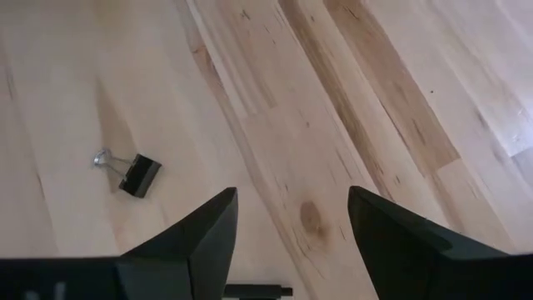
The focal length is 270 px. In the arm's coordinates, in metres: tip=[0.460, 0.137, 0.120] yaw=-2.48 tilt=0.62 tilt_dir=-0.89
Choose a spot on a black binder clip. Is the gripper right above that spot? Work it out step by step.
Black binder clip: at (132, 173)
Going straight down, the gripper lands at: (286, 209)
Offset right in the picture: about -0.126 m
Offset up in the picture: about 0.027 m
Picture right, in the arm's axes = (cos(yaw), sin(yaw)) = (cos(-2.48), sin(-2.48)) = (-0.789, -0.614)
Picture up, in the arm's axes = (-sin(yaw), cos(yaw)) = (0.614, -0.789)
Move = offset right * picture right + offset up * picture up = -0.126 * (-0.789, -0.614) + 0.027 * (0.614, -0.789) = (0.116, 0.056) m
Goal = tip + move = (0.460, 0.137) + (0.116, 0.056) = (0.576, 0.193) m
Distance to move = sqrt(0.116^2 + 0.056^2) = 0.129 m
Lined up (within 0.02 m)? 0.129 >= 0.02, so no
